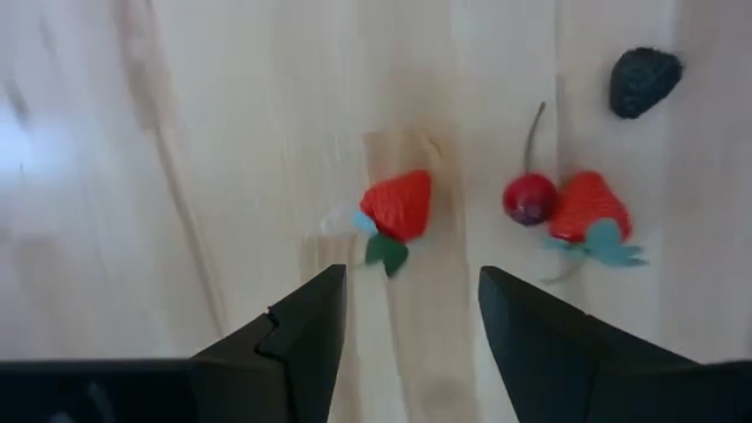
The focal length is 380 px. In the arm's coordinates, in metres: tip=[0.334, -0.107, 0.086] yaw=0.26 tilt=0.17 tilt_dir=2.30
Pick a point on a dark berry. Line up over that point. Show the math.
Dark berry: at (645, 81)
Going straight down, the gripper lands at: (413, 232)
Offset right in the image ≈ 0.092 m
Offset up in the image ≈ 0.062 m
Image right, in the arm's axes = (cos(yaw), sin(yaw)) = (cos(0.26), sin(0.26)) = (0.966, 0.257)
Image up, in the arm's axes = (-sin(yaw), cos(yaw)) = (-0.257, 0.966)
Move = offset right × image right + offset up × image up = 0.092 × (0.966, 0.257) + 0.062 × (-0.257, 0.966) = (0.073, 0.084) m
Target = tip + move = (0.334, -0.107) + (0.073, 0.084) = (0.407, -0.023) m
Length of the move = √(0.073² + 0.084²) = 0.111 m
Lined up already (within 0.02 m)? 0.111 ≥ 0.02, so no
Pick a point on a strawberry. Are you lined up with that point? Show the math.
Strawberry: at (397, 206)
Going straight down, the gripper lands at: (413, 232)
Offset right in the image ≈ -0.007 m
Offset up in the image ≈ 0.012 m
Image right, in the arm's axes = (cos(yaw), sin(yaw)) = (cos(0.26), sin(0.26)) = (0.966, 0.257)
Image up, in the arm's axes = (-sin(yaw), cos(yaw)) = (-0.257, 0.966)
Move = offset right × image right + offset up × image up = -0.007 × (0.966, 0.257) + 0.012 × (-0.257, 0.966) = (-0.010, 0.010) m
Target = tip + move = (0.334, -0.107) + (-0.010, 0.010) = (0.324, -0.097) m
Length of the move = √((-0.010)² + 0.010²) = 0.014 m
Lined up (within 0.02 m)? 0.014 < 0.02, so yes
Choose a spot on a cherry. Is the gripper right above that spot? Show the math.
Cherry: at (530, 196)
Going straight down, the gripper lands at: (413, 232)
Offset right in the image ≈ 0.051 m
Offset up in the image ≈ 0.015 m
Image right, in the arm's axes = (cos(yaw), sin(yaw)) = (cos(0.26), sin(0.26)) = (0.966, 0.257)
Image up, in the arm's axes = (-sin(yaw), cos(yaw)) = (-0.257, 0.966)
Move = offset right × image right + offset up × image up = 0.051 × (0.966, 0.257) + 0.015 × (-0.257, 0.966) = (0.045, 0.028) m
Target = tip + move = (0.334, -0.107) + (0.045, 0.028) = (0.379, -0.079) m
Length of the move = √(0.045² + 0.028²) = 0.053 m
Lined up (within 0.02 m)? 0.053 ≥ 0.02, so no
